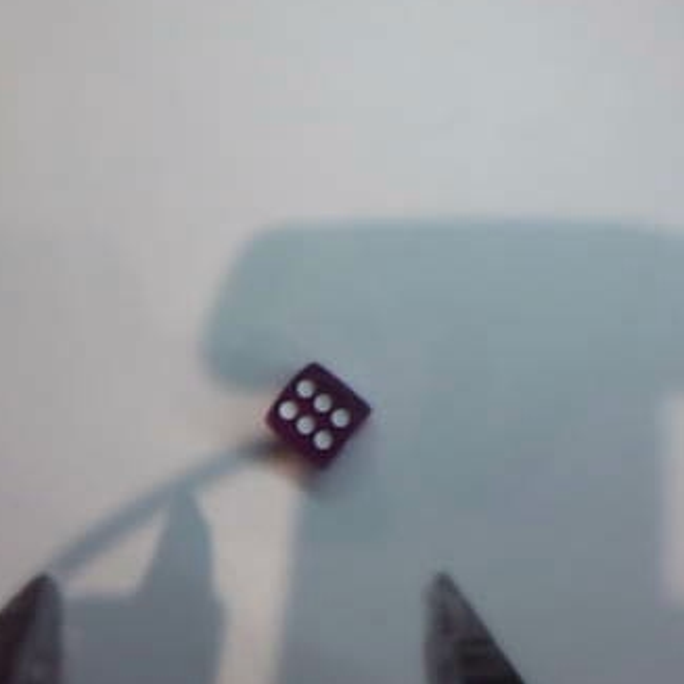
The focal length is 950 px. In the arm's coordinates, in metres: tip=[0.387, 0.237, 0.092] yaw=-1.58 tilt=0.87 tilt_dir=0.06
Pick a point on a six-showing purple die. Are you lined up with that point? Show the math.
Six-showing purple die: at (316, 415)
Going straight down, the gripper lands at: (303, 555)
Error right in the picture ≈ 0.003 m
Error up in the picture ≈ 0.019 m
Picture right, in the arm's axes = (cos(yaw), sin(yaw)) = (cos(-1.58), sin(-1.58)) = (-0.009, -1.000)
Picture up, in the arm's axes = (-sin(yaw), cos(yaw)) = (1.000, -0.009)
Move = error right · picture right + error up · picture up = 0.003 · (-0.009, -1.000) + 0.019 · (1.000, -0.009) = (0.019, -0.003) m
Target = tip + move = (0.387, 0.237) + (0.019, -0.003) = (0.406, 0.234) m
Length of the move = √(0.019² + (-0.003)²) = 0.019 m
Lined up (within 0.02 m)? 0.019 < 0.02, so yes
